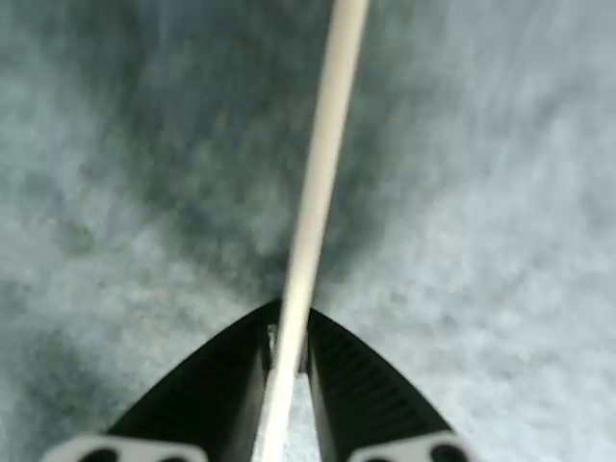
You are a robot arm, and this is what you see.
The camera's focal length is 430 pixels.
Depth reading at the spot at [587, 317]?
roughly 11.6 cm

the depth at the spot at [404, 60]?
roughly 8.6 cm

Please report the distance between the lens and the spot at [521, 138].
roughly 9.2 cm

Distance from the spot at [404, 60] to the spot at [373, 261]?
roughly 5.0 cm

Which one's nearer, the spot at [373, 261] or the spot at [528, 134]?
the spot at [528, 134]

